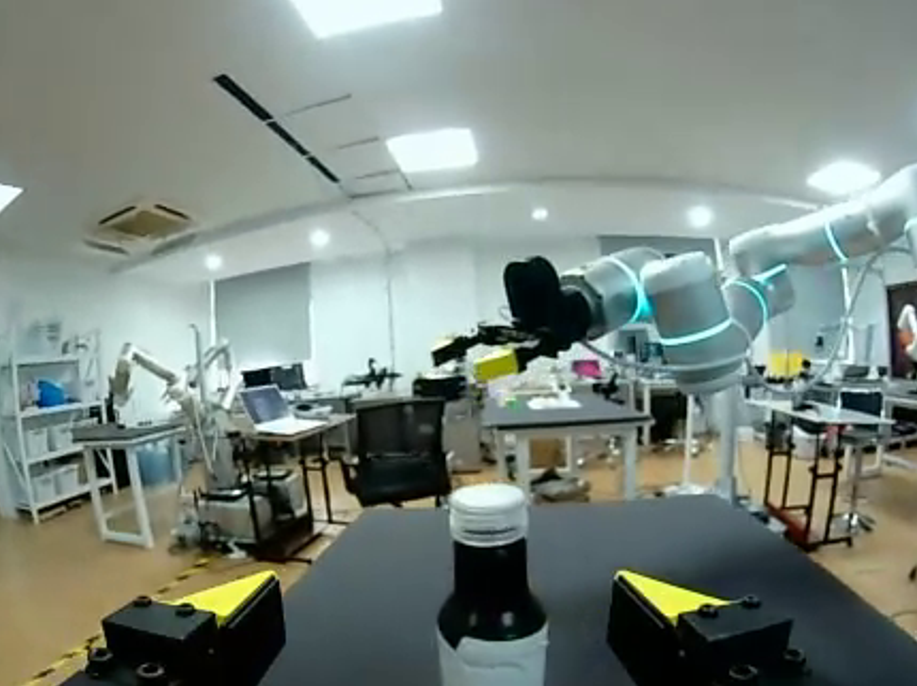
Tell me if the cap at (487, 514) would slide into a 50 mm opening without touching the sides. Yes
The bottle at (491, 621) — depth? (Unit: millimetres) About 208 mm.
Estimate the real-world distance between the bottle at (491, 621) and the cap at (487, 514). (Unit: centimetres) That's roughly 5.6 cm.
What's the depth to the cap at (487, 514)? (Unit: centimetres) Approximately 21.2 cm.
